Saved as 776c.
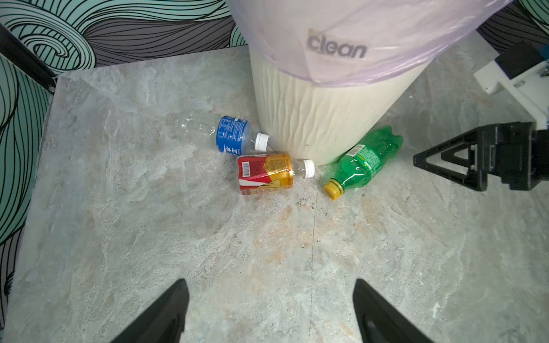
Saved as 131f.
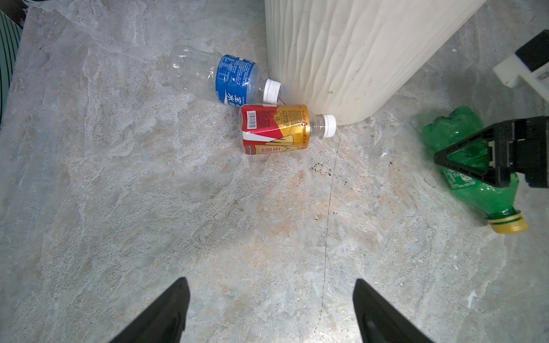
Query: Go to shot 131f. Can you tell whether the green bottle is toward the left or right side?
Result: right
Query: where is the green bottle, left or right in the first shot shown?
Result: right
